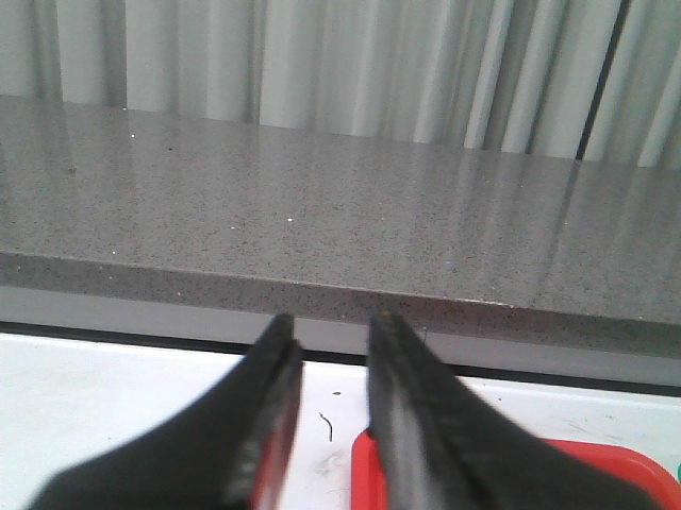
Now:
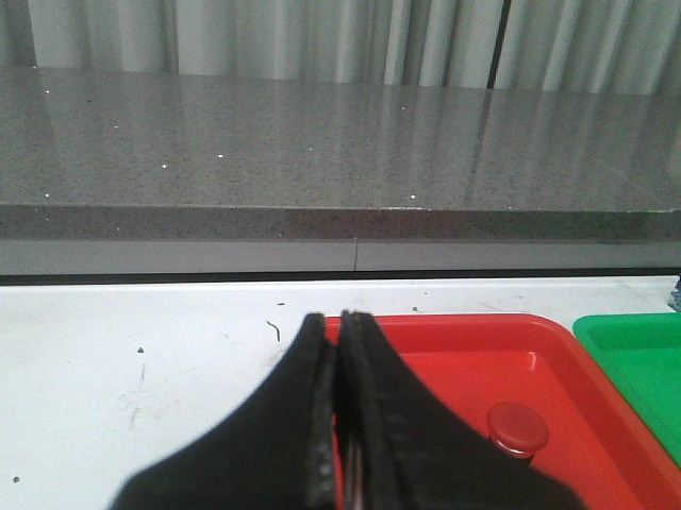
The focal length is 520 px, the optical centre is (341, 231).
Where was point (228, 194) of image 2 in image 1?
[293, 267]
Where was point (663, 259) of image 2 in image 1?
out of view
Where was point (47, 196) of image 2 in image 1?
[114, 253]
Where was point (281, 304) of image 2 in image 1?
[337, 393]
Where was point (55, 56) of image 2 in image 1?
[145, 98]
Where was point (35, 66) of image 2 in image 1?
[125, 107]
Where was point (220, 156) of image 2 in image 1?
[290, 220]
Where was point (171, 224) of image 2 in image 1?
[232, 294]
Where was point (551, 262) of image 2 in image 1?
[651, 379]
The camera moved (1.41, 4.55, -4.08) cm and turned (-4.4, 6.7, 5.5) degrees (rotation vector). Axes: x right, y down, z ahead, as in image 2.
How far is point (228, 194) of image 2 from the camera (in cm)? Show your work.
In image 1: (293, 267)
Lens distortion: small
Corrected for the turn = (293, 267) rotated by (4.4, -6.7, -5.5) degrees = (233, 235)
Shift in y = 235 - 194 = 41 px
Pixels from centre = 235 - 231 = 4 px
Depth = (focal length · move down - pixels from centre · move ahead) / shift = (520 · 4.55 - 4 · (-4.08)) / 41 = (2366 - (-16.32)) / 41 = 2382.32 / 41 = 58.1 cm
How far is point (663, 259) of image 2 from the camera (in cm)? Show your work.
In image 1: out of view, so can't triangulate
Depth ≈ 65.7 cm
